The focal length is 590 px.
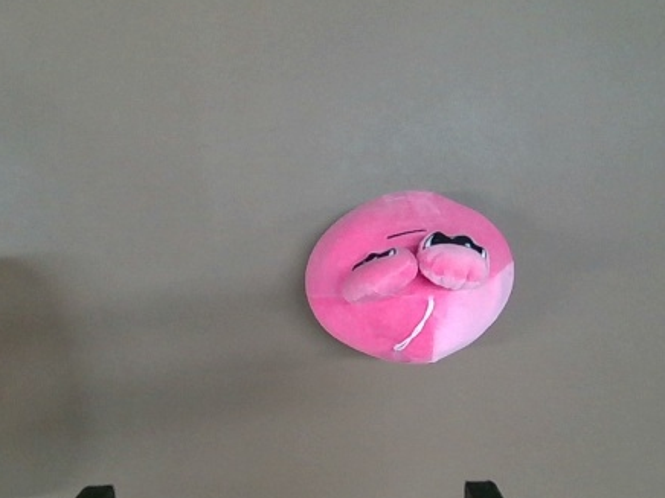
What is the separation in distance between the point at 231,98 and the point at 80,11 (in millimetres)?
175

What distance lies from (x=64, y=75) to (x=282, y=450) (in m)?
0.455

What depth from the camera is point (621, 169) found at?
0.606 m

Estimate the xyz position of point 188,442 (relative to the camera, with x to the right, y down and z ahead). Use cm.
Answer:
(-15.8, 21.3, 63.7)

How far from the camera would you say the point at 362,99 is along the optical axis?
0.605 metres

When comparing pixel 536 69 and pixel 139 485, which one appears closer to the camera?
pixel 536 69

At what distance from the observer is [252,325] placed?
62.5 centimetres

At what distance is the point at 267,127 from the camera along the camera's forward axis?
0.608m

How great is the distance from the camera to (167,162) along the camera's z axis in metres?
0.613

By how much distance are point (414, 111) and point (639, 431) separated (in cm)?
42.0

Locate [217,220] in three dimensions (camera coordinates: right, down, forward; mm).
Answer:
(-120, -30, 617)

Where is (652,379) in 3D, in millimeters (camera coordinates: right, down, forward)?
(342, 141, 623)

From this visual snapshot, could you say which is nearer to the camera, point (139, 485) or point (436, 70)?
point (436, 70)

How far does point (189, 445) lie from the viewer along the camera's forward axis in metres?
0.637

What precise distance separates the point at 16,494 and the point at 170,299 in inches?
11.41

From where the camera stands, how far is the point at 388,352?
0.509 meters

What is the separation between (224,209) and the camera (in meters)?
0.616

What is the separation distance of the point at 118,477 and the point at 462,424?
386mm

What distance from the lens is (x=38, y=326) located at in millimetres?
629

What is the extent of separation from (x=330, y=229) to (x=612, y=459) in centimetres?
40.2
